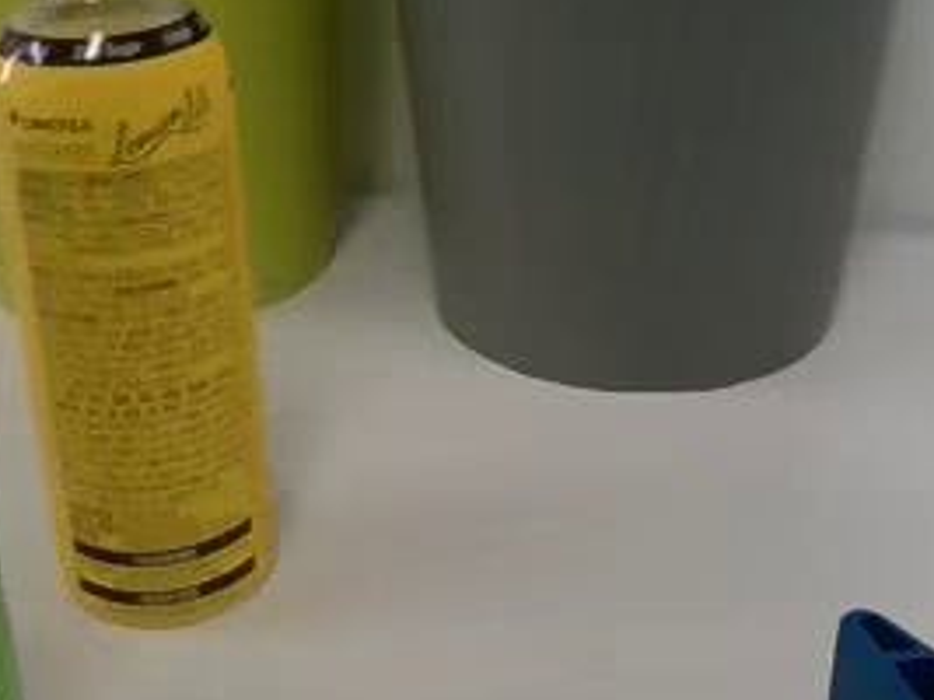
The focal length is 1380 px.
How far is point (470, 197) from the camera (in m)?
0.496
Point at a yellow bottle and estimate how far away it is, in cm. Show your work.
Position in the image: (110, 138)
Opposite edges: (8, 254), (244, 228)
Size in pixels = √((244 - 8)² + (254 - 228)²) = 237 px
Physical size ≈ 6.1 cm
Distance from the camera = focal length × physical size / size in pixels = 1380 × 6.1 / 237 = 35.5 cm
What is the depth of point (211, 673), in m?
0.371
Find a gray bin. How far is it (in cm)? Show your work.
Position in the image: (648, 29)
Opposite edges: (407, 61), (885, 31)
Size in pixels = √((885 - 407)² + (61 - 31)²) = 479 px
Physical size ≈ 16.2 cm
Distance from the camera = focal length × physical size / size in pixels = 1380 × 16.2 / 479 = 46.7 cm
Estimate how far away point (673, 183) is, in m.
0.455
